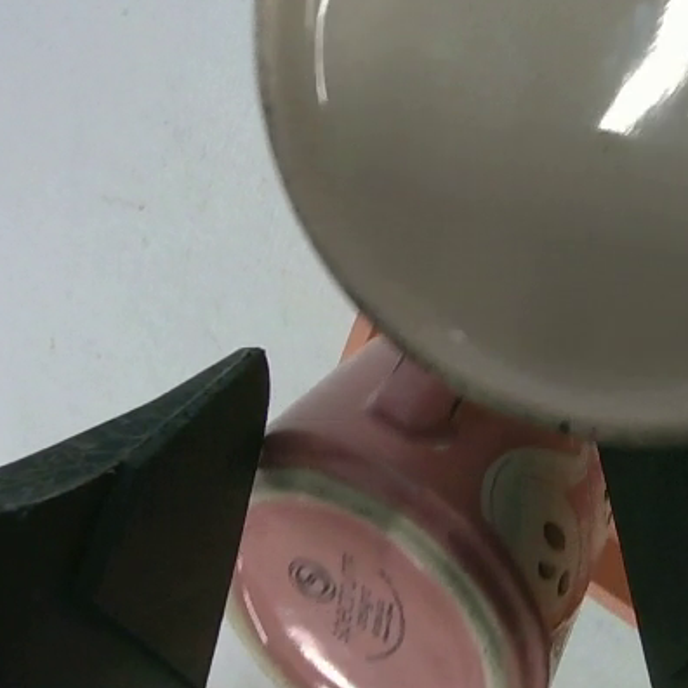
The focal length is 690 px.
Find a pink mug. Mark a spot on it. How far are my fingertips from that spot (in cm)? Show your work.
Where the fingertips would meet: pixel (431, 365), depth: about 14.9 cm
Pink mug: pixel (426, 529), depth: about 11.7 cm
Ahead = object depth - fingertip depth = 11.7 - 14.9 = -3.2 cm
Right of the fingertips: about 0.0 cm
Down from the fingertips: about 2.4 cm
Distance = sqrt(ahead^2 + right^2 + down^2) = sqrt((-3.2)^2 + 0.0^2 + 2.4^2) = 4.0 cm
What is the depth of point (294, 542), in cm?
13.1
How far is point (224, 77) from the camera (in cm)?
28.1
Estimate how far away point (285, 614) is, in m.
0.138
